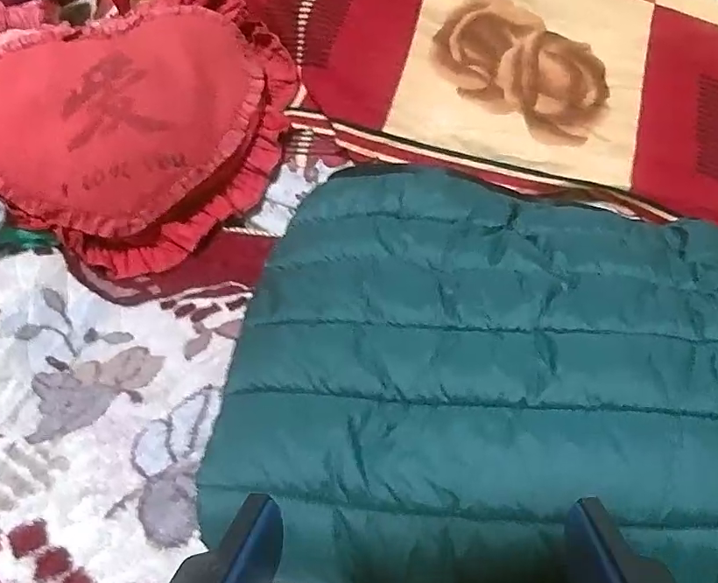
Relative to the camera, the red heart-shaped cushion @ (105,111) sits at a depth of 51.6 centimetres.
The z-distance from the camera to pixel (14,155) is 47.4 centimetres.
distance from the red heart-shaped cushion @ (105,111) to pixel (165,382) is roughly 32.0 centimetres
